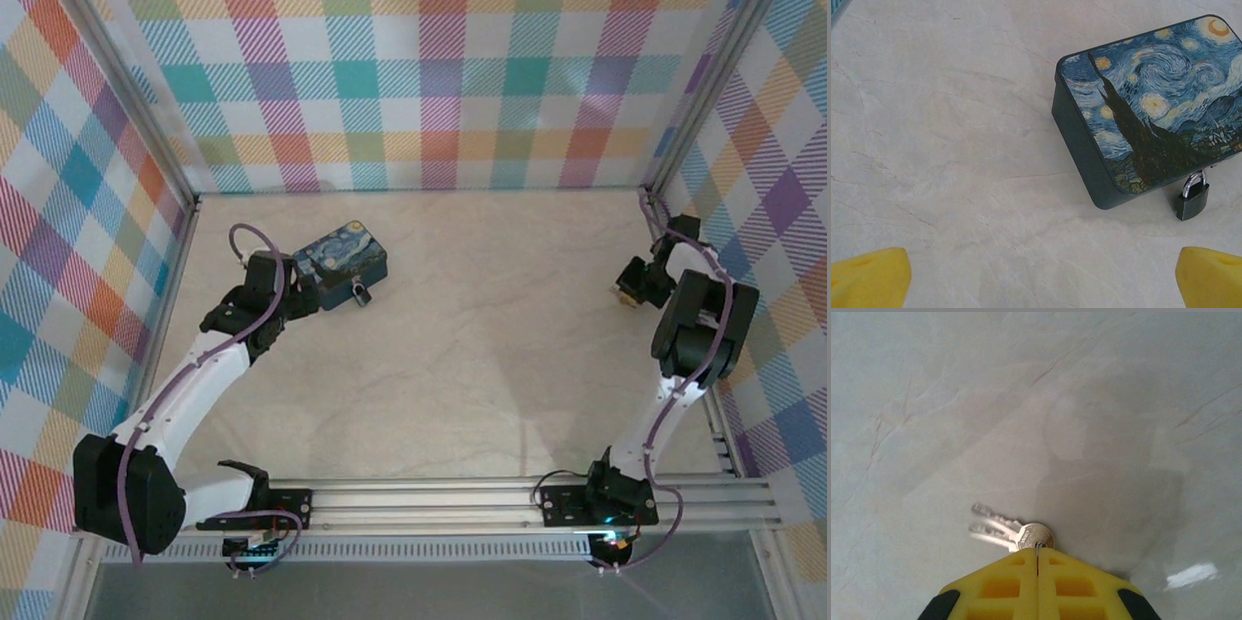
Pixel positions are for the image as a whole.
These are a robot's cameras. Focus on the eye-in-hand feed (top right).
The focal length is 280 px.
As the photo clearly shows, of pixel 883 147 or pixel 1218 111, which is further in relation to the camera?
pixel 883 147

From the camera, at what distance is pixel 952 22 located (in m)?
0.34

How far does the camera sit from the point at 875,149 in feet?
0.93

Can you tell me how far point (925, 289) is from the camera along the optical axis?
238 millimetres

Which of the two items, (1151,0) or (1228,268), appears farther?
(1151,0)

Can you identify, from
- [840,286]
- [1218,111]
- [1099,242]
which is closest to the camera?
[840,286]

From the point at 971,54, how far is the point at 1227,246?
13.11 inches

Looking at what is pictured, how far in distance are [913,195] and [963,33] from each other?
0.657 ft

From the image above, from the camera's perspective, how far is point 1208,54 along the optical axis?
24.4cm

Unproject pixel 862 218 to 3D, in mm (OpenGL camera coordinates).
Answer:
(-159, -58, -257)

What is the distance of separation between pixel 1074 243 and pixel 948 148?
15.4 cm

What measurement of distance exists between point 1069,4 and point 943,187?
10.90 inches

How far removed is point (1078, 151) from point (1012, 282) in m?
0.13

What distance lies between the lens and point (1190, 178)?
0.23 metres

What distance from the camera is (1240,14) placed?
1.207 ft

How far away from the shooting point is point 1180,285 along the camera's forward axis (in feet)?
0.30

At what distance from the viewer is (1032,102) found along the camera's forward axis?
0.31 meters

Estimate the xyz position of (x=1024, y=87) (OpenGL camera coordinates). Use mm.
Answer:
(-13, 73, -314)

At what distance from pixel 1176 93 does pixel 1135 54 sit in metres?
0.05

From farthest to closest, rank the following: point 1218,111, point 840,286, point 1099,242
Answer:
1. point 1099,242
2. point 1218,111
3. point 840,286

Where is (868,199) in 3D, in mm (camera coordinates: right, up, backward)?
(-158, -42, -264)

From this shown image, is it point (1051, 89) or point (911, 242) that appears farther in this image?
point (1051, 89)

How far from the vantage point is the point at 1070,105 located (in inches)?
8.98
